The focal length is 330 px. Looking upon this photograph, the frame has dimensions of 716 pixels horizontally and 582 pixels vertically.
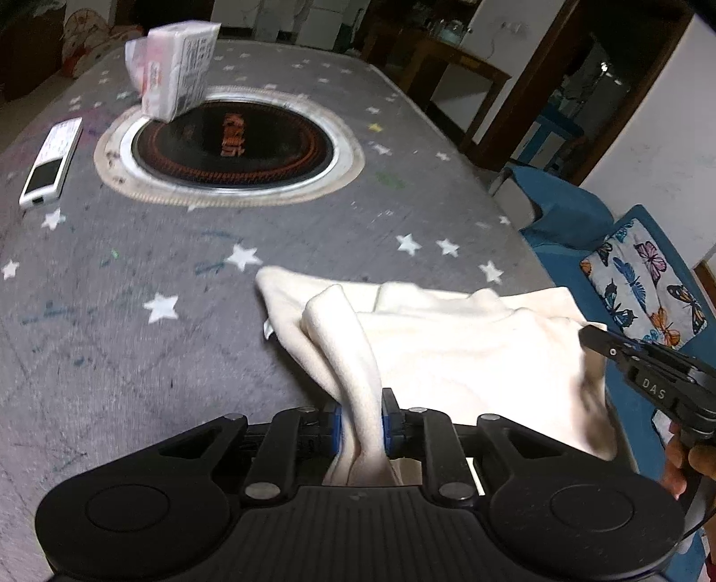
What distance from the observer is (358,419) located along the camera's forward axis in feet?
0.411

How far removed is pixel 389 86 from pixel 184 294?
685mm

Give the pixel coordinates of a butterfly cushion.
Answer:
(645, 278)

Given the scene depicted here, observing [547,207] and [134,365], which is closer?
[134,365]

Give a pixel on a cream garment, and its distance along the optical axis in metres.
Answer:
(452, 345), 0.199 metres

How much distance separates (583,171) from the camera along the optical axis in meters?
1.449

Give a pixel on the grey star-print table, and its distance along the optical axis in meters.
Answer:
[134,278], 0.182 meters

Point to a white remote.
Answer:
(52, 164)

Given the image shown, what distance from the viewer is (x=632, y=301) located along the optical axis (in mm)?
1006

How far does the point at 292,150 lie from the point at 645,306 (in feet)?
4.603

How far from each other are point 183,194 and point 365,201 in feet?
0.551

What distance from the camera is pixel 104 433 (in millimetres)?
126

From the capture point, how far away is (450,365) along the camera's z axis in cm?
19.0

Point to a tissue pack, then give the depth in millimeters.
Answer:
[172, 79], 258 millimeters

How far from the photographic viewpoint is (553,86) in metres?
1.672

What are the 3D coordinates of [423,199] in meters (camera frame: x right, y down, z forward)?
(0.069, -0.126, 0.345)

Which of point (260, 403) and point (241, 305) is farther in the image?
point (241, 305)

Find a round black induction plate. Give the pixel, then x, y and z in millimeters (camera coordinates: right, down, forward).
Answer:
[228,143], at (-142, -185, 305)

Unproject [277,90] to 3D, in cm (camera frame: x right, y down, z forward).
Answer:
(-13.0, -35.3, 42.3)

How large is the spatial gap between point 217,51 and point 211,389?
28.98 inches

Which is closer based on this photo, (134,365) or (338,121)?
(134,365)

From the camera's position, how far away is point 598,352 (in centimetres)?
20.9

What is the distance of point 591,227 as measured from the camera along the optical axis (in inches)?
43.39
